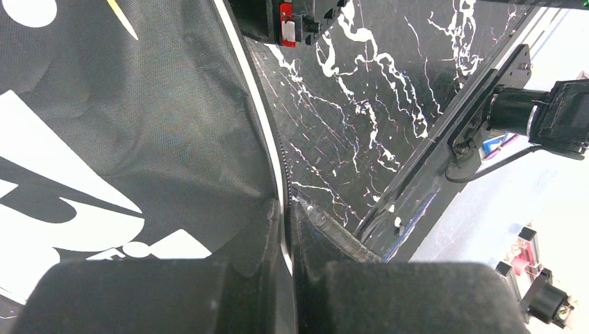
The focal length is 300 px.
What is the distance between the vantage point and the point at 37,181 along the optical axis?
180 millimetres

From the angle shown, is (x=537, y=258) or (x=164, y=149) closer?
(x=164, y=149)

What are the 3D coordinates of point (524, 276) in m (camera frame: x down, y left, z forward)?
(0.291, -0.645, 0.815)

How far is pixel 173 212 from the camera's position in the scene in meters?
0.23

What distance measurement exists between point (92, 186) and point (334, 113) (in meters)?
0.21

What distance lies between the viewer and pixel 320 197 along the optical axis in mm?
321

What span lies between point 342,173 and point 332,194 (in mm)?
25

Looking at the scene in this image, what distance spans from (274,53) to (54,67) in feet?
0.48

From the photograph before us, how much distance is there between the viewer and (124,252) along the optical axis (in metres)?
0.22

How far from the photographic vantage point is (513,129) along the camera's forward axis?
41.9cm

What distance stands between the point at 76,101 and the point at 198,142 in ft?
0.25

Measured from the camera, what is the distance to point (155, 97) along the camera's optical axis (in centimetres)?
19.9

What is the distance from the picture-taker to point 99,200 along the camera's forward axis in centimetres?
20.1

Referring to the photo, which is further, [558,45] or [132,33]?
[558,45]

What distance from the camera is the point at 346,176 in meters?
0.33

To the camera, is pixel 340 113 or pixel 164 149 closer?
pixel 164 149

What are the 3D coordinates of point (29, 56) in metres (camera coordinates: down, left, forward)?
(-0.062, 0.142, 0.163)

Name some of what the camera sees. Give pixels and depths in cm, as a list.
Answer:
- black racket bag (139, 125): 19.8 cm
